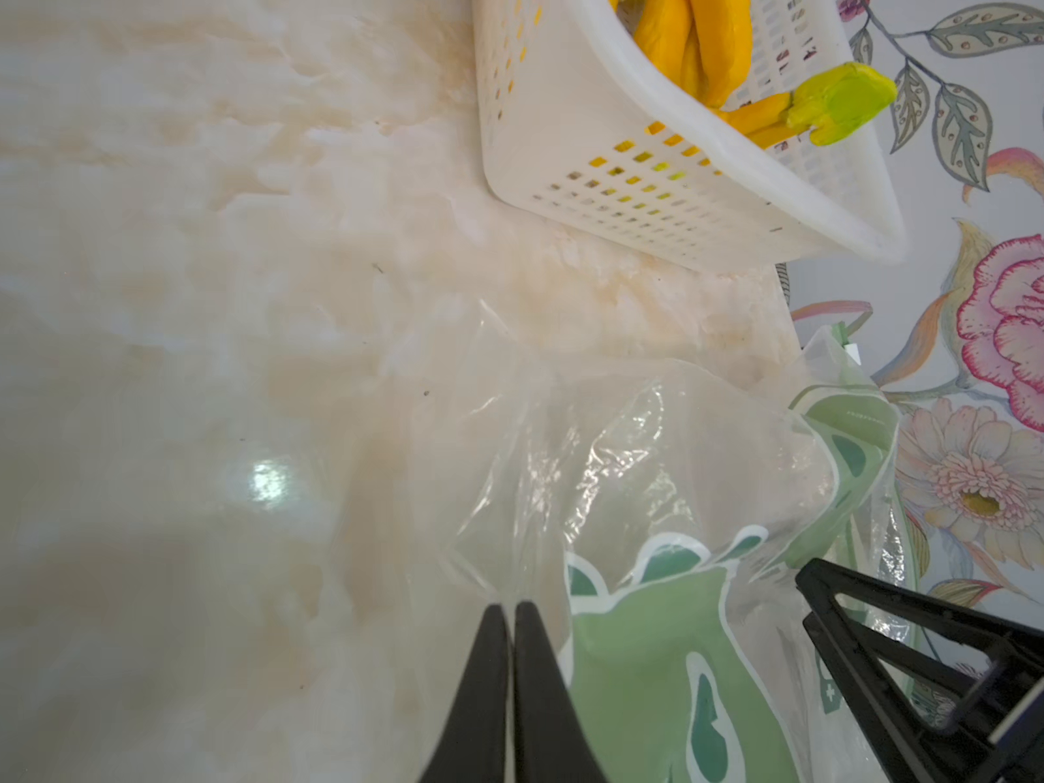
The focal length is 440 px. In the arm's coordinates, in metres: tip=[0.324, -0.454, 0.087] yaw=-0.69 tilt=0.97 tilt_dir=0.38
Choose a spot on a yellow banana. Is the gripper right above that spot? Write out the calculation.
Yellow banana: pixel (664, 25)
Where the gripper would land: (392, 599)
Offset right in the picture ~ 0.136 m
Offset up in the picture ~ 0.319 m
Picture right, in the arm's axes = (cos(yaw), sin(yaw)) = (cos(-0.69), sin(-0.69)) = (0.771, -0.637)
Picture up, in the arm's axes = (-sin(yaw), cos(yaw)) = (0.637, 0.771)
Move = offset right * picture right + offset up * picture up = 0.136 * (0.771, -0.637) + 0.319 * (0.637, 0.771) = (0.308, 0.159) m
Goal = tip + move = (0.324, -0.454) + (0.308, 0.159) = (0.632, -0.295) m
Distance to move = sqrt(0.308**2 + 0.159**2) = 0.347 m
Lined up (within 0.02 m)? 0.347 >= 0.02, so no
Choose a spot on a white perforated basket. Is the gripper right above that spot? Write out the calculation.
White perforated basket: pixel (607, 153)
Where the gripper would land: (392, 599)
Offset right in the picture ~ 0.044 m
Offset up in the picture ~ 0.148 m
Picture right, in the arm's axes = (cos(yaw), sin(yaw)) = (cos(-0.69), sin(-0.69)) = (0.771, -0.637)
Picture up, in the arm's axes = (-sin(yaw), cos(yaw)) = (0.637, 0.771)
Move = offset right * picture right + offset up * picture up = 0.044 * (0.771, -0.637) + 0.148 * (0.637, 0.771) = (0.128, 0.086) m
Goal = tip + move = (0.324, -0.454) + (0.128, 0.086) = (0.452, -0.368) m
Distance to move = sqrt(0.128**2 + 0.086**2) = 0.154 m
Lined up (within 0.02 m)? 0.154 >= 0.02, so no
